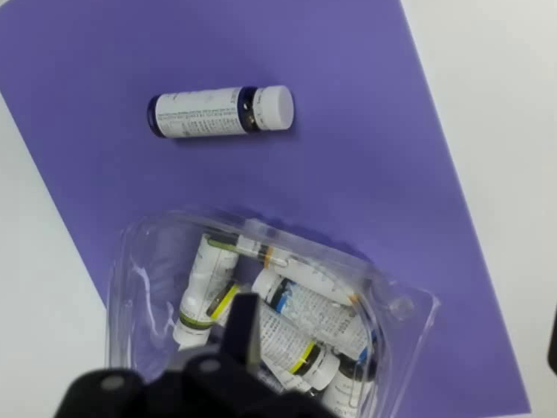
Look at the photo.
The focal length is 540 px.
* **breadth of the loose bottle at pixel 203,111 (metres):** 0.024
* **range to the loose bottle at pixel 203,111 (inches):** 11.2
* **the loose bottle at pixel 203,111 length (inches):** 3.2
